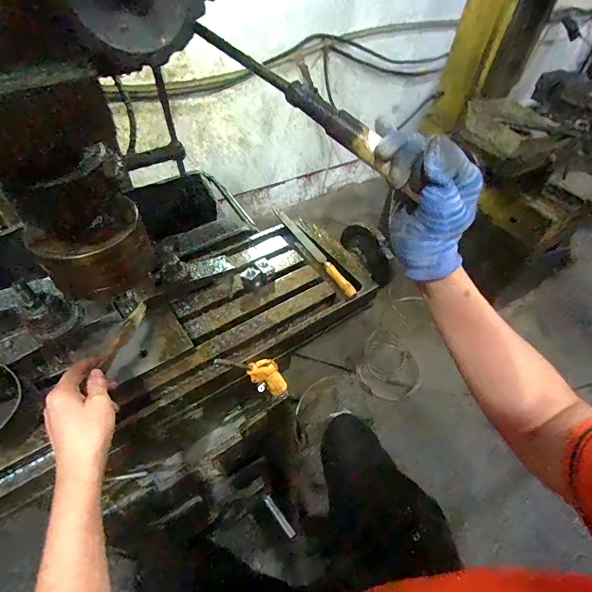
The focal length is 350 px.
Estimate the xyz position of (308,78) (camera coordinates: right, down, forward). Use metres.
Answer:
(0.058, -0.995, 1.607)

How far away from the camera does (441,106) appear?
145.1cm

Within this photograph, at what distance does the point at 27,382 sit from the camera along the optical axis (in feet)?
1.54

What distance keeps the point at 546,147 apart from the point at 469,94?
56.0 centimetres

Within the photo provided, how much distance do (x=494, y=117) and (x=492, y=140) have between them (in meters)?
0.07

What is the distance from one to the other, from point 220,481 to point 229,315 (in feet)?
0.94

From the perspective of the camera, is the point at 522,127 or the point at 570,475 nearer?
the point at 570,475

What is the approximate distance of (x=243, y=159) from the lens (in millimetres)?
1839

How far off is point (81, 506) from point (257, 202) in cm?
190.0

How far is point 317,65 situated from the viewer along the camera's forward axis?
1.63m

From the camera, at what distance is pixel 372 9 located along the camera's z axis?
1.61m

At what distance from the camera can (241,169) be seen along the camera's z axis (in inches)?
73.89

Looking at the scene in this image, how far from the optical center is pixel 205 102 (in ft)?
5.00

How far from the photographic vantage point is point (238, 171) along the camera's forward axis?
74.09 inches

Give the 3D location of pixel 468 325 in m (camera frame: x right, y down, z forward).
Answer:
(0.162, 0.028, 0.331)

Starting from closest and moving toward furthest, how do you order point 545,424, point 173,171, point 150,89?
point 545,424 → point 150,89 → point 173,171

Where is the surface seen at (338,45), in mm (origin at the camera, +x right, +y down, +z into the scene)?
(208, -1226, 1726)

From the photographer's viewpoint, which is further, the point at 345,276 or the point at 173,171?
the point at 173,171

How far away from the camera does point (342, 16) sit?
1.63 meters

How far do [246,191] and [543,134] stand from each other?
1.44 metres

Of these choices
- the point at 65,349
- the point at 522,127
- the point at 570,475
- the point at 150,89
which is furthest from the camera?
the point at 150,89

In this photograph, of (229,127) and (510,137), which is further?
(229,127)

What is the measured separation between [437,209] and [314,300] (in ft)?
1.17
